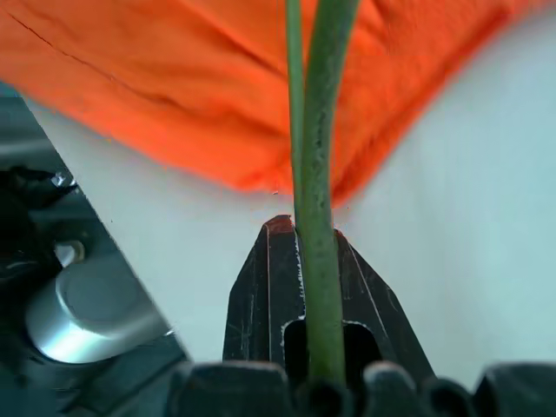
depth of the surface at (x=342, y=324):
60 mm.
the surface at (x=107, y=359) distance to camera:
326 mm.
the surface at (x=186, y=35) distance from viewpoint:
172 mm.
the surface at (x=343, y=252) range from camera:
70 mm.
camera-to-surface at (x=39, y=354) distance:
294 mm.
